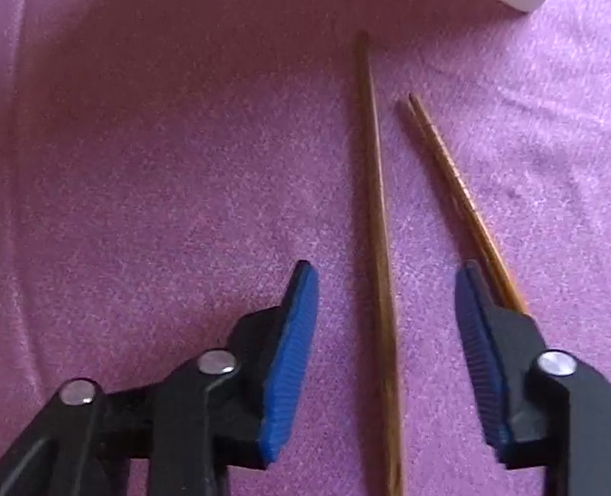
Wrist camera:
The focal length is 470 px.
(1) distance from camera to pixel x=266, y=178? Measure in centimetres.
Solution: about 14.5 centimetres
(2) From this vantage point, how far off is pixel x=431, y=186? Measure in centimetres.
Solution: about 14.4 centimetres
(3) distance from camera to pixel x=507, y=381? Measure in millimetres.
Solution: about 75 millimetres
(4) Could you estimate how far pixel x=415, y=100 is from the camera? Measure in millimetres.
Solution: about 144 millimetres
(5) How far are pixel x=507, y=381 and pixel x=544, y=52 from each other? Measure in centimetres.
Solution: about 13.2 centimetres
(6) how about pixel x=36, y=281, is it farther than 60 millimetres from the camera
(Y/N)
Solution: Y
